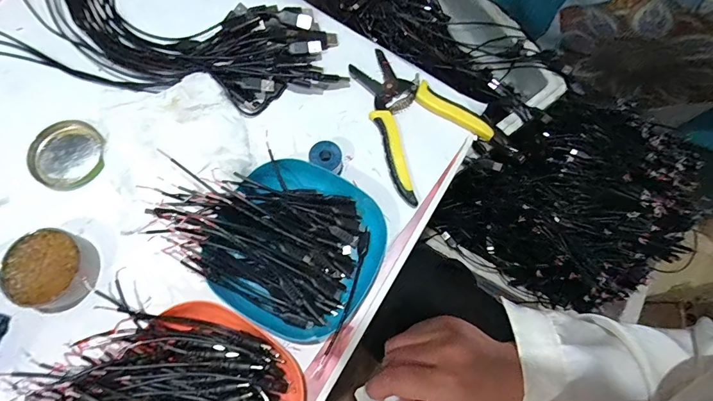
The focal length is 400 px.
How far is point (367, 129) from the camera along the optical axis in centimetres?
39.7

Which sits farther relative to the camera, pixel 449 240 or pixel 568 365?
pixel 449 240

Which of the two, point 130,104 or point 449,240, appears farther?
point 449,240

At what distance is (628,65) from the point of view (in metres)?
0.70

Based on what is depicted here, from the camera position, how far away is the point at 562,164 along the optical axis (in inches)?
25.28

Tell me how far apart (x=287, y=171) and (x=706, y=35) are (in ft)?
2.11

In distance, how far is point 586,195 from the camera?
624mm

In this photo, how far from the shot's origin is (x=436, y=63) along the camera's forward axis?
63.6 cm

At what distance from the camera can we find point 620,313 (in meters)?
0.71

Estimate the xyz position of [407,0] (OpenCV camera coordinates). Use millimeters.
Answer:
(82, -322, 636)

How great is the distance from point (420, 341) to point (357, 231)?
10.7 centimetres

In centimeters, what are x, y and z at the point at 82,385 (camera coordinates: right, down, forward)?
(-19.2, 13.0, 27.7)

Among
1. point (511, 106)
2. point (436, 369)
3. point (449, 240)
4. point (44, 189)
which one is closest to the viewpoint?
point (436, 369)

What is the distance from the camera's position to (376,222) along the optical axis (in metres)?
0.35

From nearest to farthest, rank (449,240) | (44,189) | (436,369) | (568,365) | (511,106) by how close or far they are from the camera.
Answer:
1. (436,369)
2. (568,365)
3. (44,189)
4. (511,106)
5. (449,240)

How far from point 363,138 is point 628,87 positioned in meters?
0.65

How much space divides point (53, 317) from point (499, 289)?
0.65 meters

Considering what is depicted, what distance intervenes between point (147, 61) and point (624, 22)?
681 millimetres

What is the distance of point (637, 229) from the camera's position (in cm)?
60.7

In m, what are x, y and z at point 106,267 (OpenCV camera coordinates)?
(-0.221, 0.059, 0.350)

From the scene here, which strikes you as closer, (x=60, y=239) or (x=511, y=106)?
(x=60, y=239)

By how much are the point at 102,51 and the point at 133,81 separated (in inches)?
2.06

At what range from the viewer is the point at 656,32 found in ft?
1.97
